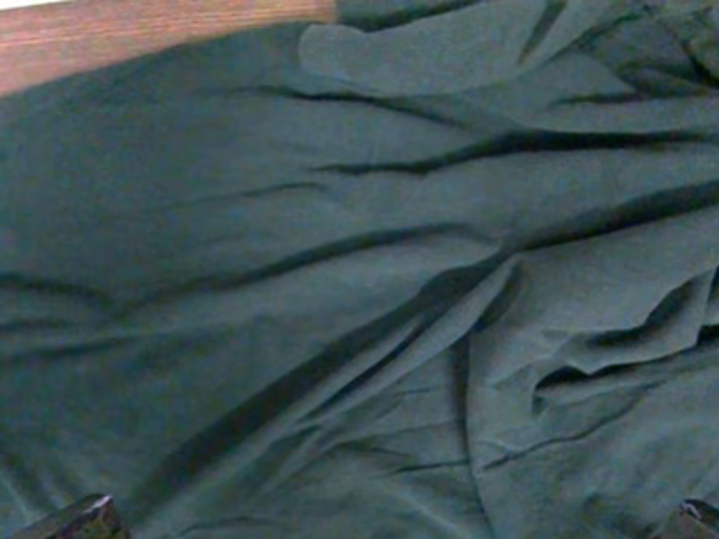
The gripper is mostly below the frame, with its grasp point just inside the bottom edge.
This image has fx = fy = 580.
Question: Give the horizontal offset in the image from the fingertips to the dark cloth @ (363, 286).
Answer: 1.8 centimeters to the left

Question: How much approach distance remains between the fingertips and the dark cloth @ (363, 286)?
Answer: 24.4 centimeters

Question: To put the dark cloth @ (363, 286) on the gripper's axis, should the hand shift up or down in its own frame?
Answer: down

